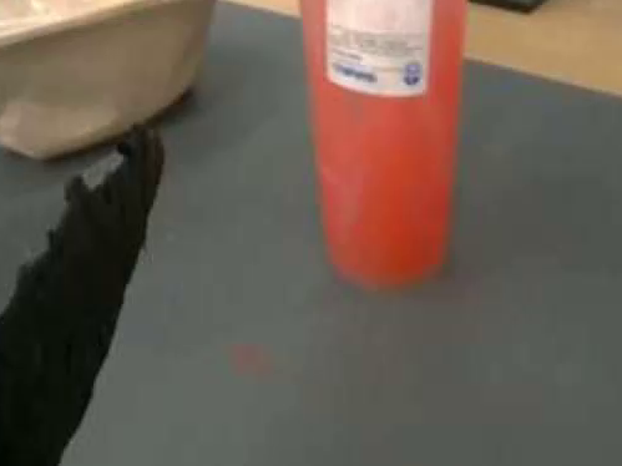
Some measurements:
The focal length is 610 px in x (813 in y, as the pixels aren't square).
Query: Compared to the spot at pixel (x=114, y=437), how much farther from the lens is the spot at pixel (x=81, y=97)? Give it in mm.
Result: Along the optical axis, the spot at pixel (x=81, y=97) is offset behind the spot at pixel (x=114, y=437) by 136 millimetres.
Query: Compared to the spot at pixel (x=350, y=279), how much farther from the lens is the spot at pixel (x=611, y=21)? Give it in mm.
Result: Along the optical axis, the spot at pixel (x=611, y=21) is offset behind the spot at pixel (x=350, y=279) by 215 millimetres.
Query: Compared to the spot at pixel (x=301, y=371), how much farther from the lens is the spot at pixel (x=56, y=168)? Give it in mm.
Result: Along the optical axis, the spot at pixel (x=56, y=168) is offset behind the spot at pixel (x=301, y=371) by 132 millimetres.
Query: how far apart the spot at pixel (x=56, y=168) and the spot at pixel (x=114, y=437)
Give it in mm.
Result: The 3D distance between the spot at pixel (x=56, y=168) and the spot at pixel (x=114, y=437) comes to 181 millimetres.
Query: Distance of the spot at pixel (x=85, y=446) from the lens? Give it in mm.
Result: Seen from the camera, the spot at pixel (x=85, y=446) lies at a depth of 209 millimetres.
